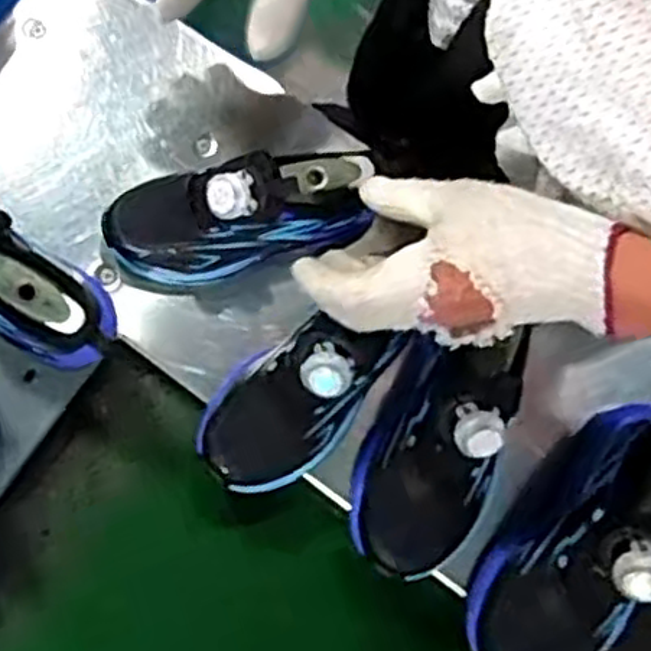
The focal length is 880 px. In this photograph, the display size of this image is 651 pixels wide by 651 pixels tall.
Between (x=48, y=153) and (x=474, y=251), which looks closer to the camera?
(x=474, y=251)

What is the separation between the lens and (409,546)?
63.3 centimetres

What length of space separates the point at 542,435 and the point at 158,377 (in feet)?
0.939

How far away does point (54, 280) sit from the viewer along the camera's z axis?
572 mm

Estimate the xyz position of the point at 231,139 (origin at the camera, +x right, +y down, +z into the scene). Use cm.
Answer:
(-7.3, -14.5, 67.3)

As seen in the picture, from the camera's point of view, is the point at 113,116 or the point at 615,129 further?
the point at 113,116

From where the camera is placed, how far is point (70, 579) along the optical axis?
66.0 centimetres

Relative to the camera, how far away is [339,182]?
23.68 inches

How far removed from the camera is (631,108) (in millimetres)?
444

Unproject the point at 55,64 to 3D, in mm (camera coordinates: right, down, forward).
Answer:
(-221, -214, 682)

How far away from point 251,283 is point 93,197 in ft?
0.472

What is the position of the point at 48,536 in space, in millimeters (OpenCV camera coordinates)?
(-204, 152, 656)

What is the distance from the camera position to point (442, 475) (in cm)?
61.5

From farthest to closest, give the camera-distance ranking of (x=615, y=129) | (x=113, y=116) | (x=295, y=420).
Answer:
(x=113, y=116), (x=295, y=420), (x=615, y=129)

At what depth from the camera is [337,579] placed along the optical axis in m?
0.731

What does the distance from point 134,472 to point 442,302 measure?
313 mm

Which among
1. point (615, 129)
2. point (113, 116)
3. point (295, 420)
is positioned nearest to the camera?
point (615, 129)

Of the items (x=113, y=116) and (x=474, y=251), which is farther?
(x=113, y=116)

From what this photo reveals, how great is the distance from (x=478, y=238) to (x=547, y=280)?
0.039 m

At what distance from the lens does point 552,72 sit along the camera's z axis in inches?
18.19

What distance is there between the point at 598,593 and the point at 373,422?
17.4cm

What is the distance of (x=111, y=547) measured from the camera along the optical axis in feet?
2.209
